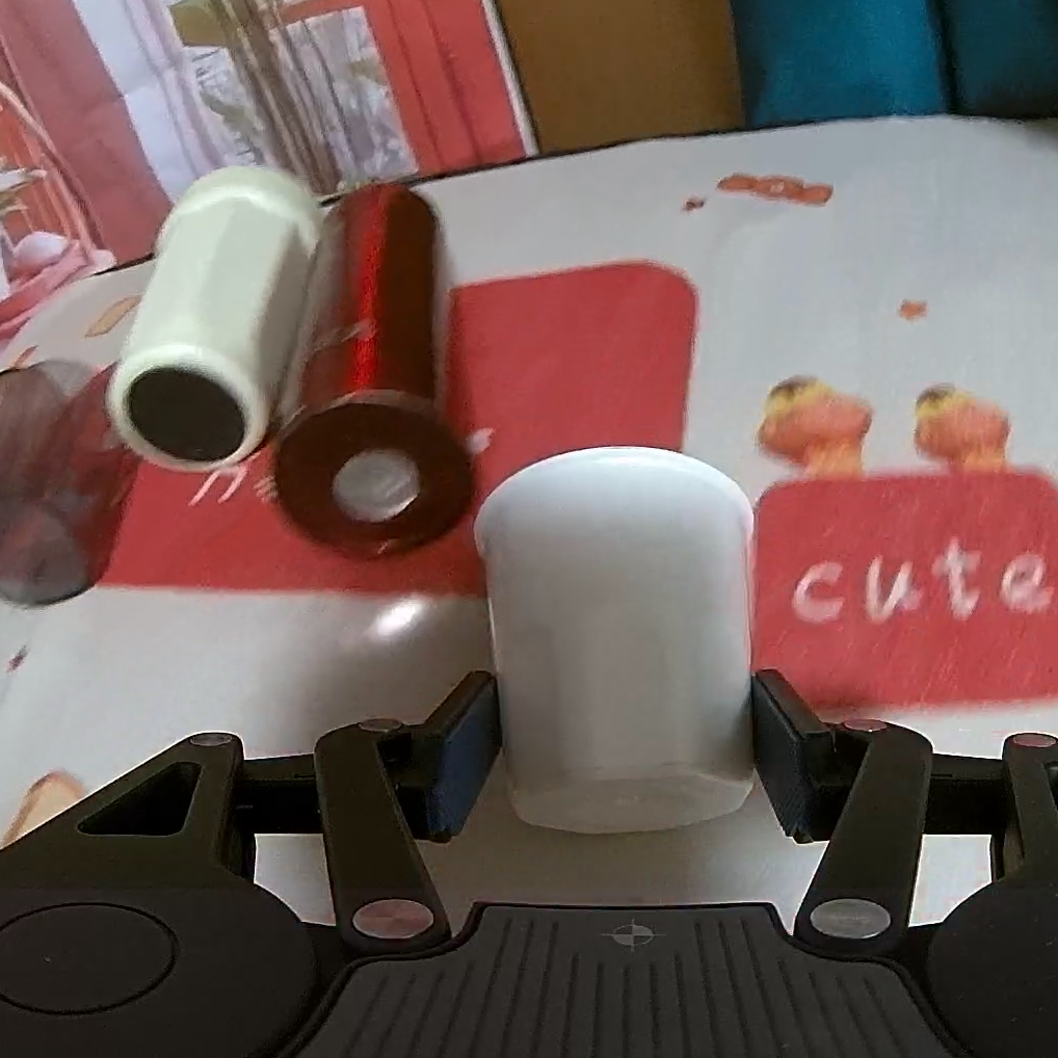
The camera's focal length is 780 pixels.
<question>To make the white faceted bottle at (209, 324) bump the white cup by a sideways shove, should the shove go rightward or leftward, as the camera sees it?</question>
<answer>rightward</answer>
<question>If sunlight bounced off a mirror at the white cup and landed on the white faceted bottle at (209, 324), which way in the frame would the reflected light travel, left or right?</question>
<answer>left</answer>
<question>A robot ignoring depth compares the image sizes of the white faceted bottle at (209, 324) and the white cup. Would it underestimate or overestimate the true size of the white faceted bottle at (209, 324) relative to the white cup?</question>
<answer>underestimate</answer>
